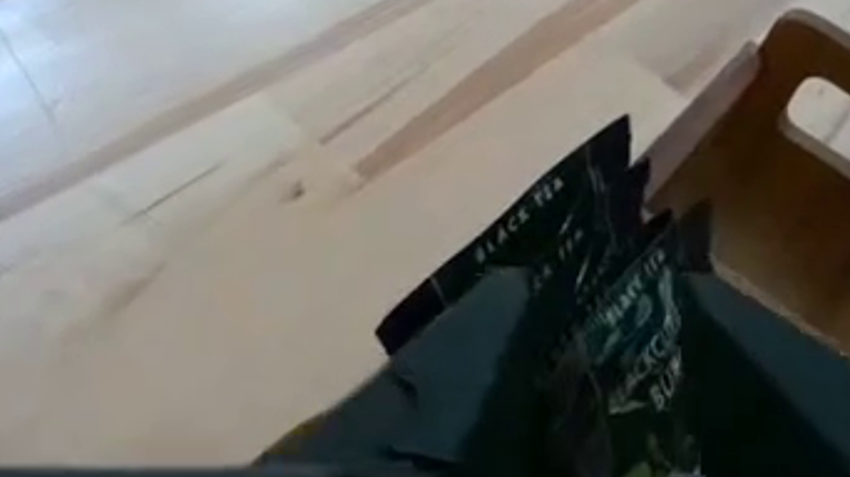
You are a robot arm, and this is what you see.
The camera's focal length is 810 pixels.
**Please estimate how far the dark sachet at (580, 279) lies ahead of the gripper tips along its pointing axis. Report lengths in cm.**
1.2 centimetres.

